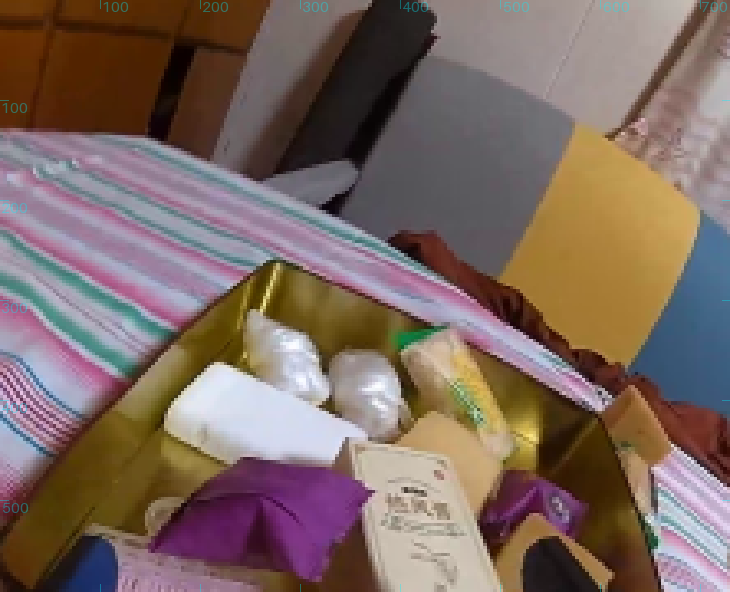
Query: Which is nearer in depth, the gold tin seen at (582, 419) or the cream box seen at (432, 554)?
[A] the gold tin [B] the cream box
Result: [B]
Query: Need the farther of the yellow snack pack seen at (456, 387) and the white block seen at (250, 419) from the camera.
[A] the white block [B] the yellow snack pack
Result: [B]
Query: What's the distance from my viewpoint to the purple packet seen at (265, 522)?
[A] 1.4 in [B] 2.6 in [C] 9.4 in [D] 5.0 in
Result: [D]
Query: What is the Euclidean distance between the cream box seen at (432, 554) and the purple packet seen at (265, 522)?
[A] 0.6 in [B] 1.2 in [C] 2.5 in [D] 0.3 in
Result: [C]
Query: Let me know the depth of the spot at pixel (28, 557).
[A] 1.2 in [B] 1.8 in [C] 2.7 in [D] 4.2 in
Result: [D]
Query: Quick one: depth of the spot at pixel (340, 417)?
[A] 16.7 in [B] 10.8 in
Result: [B]
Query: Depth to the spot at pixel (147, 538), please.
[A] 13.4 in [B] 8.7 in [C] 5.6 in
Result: [C]
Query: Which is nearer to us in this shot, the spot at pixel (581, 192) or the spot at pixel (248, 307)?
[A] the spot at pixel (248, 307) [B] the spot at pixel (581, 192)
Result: [A]
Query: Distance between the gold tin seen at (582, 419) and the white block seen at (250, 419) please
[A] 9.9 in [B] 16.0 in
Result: [A]
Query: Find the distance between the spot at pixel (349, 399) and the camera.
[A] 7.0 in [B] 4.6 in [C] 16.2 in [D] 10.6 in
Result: [D]
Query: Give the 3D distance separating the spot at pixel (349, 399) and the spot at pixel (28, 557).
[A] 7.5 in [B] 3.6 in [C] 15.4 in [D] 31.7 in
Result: [A]
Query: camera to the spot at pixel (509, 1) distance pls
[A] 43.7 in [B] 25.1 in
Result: [A]
